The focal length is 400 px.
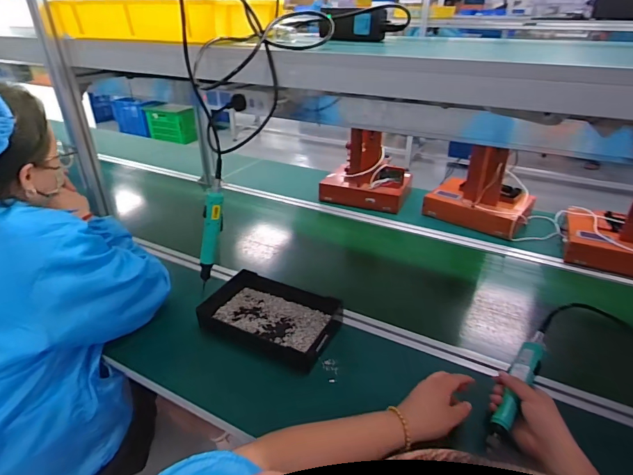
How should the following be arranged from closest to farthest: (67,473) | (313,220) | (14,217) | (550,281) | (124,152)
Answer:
1. (14,217)
2. (67,473)
3. (550,281)
4. (313,220)
5. (124,152)

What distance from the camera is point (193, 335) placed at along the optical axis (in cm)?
83.7

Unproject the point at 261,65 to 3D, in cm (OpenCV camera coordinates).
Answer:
(-9.7, -30.4, 70.8)

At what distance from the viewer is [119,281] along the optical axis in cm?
72.9

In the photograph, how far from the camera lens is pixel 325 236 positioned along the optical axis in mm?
1460

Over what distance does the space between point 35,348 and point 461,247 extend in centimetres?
102.9

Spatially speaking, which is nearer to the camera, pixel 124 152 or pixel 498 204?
pixel 498 204

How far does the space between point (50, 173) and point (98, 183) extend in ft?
1.325

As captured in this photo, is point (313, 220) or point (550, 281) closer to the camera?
point (550, 281)

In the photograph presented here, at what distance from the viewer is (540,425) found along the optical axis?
579 mm

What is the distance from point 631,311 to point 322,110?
0.919 meters

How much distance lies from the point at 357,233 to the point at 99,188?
797mm

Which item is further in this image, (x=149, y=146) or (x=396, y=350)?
(x=149, y=146)

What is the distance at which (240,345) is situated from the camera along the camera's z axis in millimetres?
776

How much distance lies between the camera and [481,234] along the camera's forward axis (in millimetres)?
1183

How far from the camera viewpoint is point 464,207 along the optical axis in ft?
3.848

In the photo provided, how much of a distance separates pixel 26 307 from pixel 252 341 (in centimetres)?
37.3

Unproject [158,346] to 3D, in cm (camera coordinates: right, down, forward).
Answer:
(-33.0, 22.8, 83.8)

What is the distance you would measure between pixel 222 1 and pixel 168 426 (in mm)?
1123

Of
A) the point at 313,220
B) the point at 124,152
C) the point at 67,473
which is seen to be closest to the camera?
the point at 67,473

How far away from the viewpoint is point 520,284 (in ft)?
3.642

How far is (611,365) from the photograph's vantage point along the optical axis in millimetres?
726

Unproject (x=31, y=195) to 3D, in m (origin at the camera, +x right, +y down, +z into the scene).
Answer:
(-0.477, -0.070, 0.673)
